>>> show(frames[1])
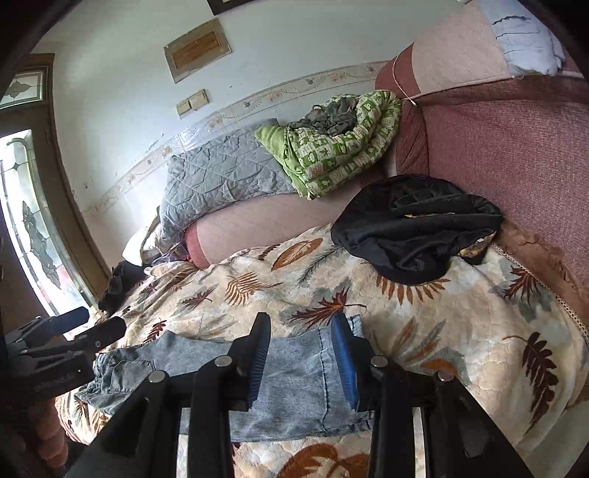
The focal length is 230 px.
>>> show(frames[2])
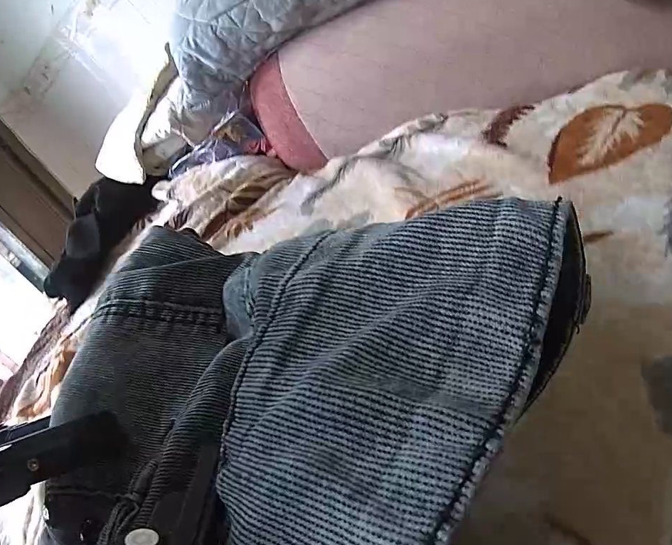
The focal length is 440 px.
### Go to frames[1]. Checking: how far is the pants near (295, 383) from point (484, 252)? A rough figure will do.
40 centimetres

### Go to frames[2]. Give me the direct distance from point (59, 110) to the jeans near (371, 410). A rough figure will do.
140 centimetres

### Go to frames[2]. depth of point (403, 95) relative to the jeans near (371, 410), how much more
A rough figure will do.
45 centimetres

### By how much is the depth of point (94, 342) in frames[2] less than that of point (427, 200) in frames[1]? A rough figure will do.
26 centimetres

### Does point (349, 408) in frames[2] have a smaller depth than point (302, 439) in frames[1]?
yes

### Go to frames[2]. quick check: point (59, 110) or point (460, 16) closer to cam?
point (460, 16)

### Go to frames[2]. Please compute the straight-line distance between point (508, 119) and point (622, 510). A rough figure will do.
41 centimetres

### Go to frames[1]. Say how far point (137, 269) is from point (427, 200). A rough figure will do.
115 centimetres

